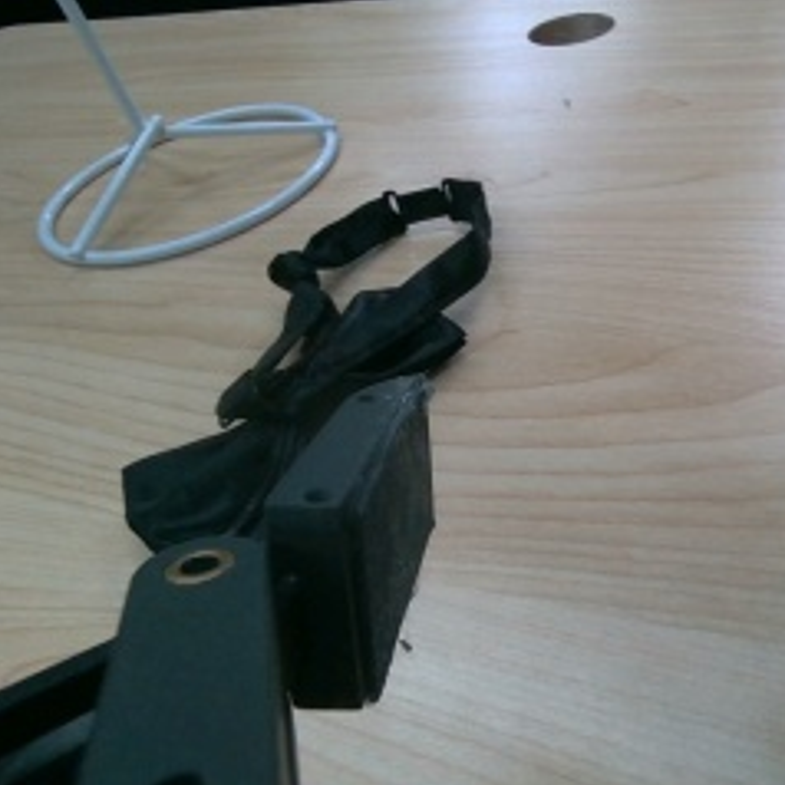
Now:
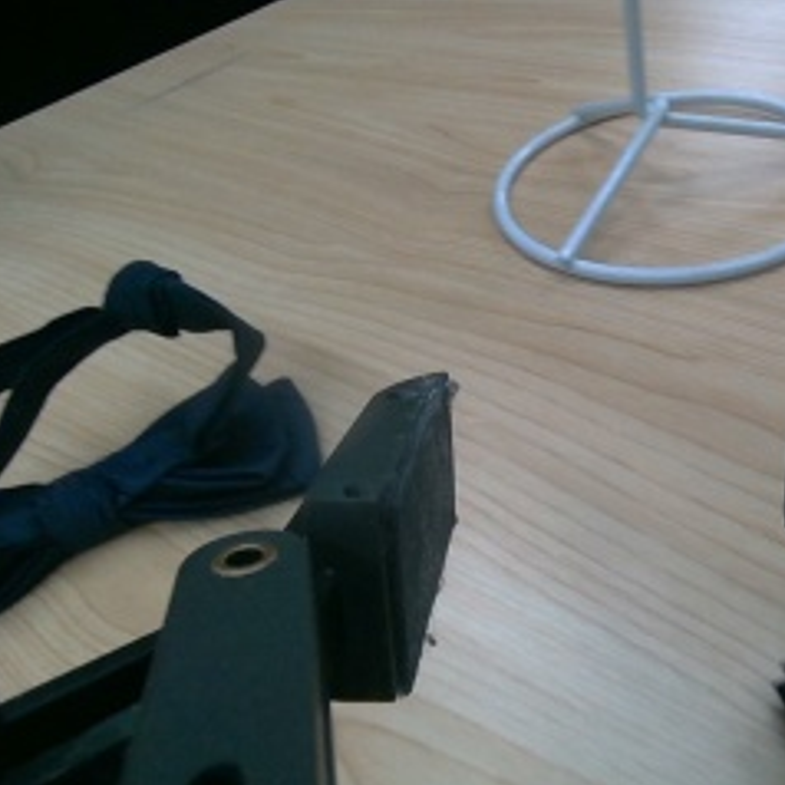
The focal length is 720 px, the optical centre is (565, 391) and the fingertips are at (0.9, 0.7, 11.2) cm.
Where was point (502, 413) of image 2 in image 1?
[1, 375]
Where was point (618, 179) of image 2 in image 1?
[118, 184]
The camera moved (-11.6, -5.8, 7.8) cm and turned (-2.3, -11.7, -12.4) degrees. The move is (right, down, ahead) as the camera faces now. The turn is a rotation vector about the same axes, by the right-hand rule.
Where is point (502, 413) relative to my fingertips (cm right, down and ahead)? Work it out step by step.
Same point in image 1: (1, 375)
Lens distortion: small
Without the rotation = (1, 375) rotated by (2.3, 11.7, 12.4) degrees = (222, 258)
Parallax in x = 222 - 502 = -280 px
Pixels from centre = 222 - 565 = -343 px
Depth = (focal length * move right - pixels from centre * move ahead) / parallax = (720 * (-11.6) - (-343) * 7.8) / (-280) = (-8352 - (-2675.4)) / (-280) = -5676.6 / (-280) = 20.3 cm
Right of the camera = (x - centre x) * depth / focal length = (502 - 565) * 20.3 / 720 = -1.8 cm
Down from the camera = (y - centre y) * depth / focal length = (413 - 391) * 20.3 / 720 = 0.6 cm
Offset = (right, down, depth) - fingertips = (-1.8, 0.6, 20.3) - (0.9, 0.7, 11.2) = (-2.7, -0.1, 9.1) cm
Between the fingers? no
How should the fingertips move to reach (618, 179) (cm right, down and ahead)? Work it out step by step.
Same point in image 1: (118, 184)
Lens distortion: small
Without the rotation = (118, 184) rotated by (2.3, 11.7, 12.4) degrees = (347, 103)
Parallax in x = 347 - 618 = -271 px
Pixels from centre = 347 - 565 = -218 px
Depth = (focal length * move right - pixels from centre * move ahead) / parallax = (720 * (-11.6) - (-218) * 7.8) / (-271) = (-8352 - (-1700.4)) / (-271) = -6651.6 / (-271) = 24.5 cm
Right of the camera = (x - centre x) * depth / focal length = (618 - 565) * 24.5 / 720 = 1.8 cm
Down from the camera = (y - centre y) * depth / focal length = (179 - 391) * 24.5 / 720 = -7.2 cm
Offset = (right, down, depth) - fingertips = (1.8, -7.2, 24.5) - (0.9, 0.7, 11.2) = (0.9, -7.9, 13.3) cm
Between the fingers? no
